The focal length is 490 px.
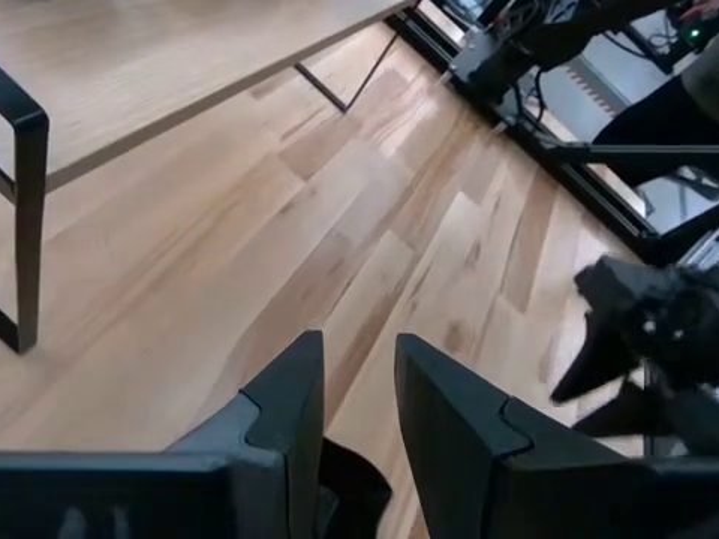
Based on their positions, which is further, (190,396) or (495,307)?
(495,307)

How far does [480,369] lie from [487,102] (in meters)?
0.441

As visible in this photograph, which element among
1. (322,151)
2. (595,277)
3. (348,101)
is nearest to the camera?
(595,277)

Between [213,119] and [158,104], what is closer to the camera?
[158,104]

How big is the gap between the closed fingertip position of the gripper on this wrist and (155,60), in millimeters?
193

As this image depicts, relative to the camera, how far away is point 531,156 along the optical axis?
76.0cm

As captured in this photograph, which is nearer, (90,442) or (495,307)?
(90,442)

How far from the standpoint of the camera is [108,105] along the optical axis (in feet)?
0.648

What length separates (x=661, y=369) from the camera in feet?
1.094

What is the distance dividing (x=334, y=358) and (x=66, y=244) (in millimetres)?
208

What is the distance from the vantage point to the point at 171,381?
0.990ft

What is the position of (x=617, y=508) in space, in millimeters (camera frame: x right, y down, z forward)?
(22, 20, 42)

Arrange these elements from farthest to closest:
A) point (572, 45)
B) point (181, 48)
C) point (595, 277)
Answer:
point (572, 45)
point (595, 277)
point (181, 48)

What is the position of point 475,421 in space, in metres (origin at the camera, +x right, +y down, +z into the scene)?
(0.016, 0.021, 0.068)

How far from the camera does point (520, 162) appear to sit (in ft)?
2.408

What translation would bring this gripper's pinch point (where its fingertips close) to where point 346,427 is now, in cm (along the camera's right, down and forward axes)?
(-1.2, 9.6, 24.6)

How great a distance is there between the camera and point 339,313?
0.404 meters

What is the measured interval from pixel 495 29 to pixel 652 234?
40.5cm

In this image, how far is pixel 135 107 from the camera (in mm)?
205

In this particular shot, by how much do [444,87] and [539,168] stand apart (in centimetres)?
19.1

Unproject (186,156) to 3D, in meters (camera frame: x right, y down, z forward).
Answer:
(-0.146, -0.095, 0.399)

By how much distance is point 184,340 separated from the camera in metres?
0.320

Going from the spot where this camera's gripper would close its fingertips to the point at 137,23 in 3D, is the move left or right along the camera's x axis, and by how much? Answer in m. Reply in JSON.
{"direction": "left", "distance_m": 0.111}

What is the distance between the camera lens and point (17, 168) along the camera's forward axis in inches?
5.80

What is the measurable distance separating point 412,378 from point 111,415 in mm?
247

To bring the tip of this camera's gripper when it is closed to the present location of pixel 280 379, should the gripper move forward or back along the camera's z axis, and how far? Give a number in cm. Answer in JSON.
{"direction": "back", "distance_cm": 3.2}

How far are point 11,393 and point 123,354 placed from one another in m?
0.063
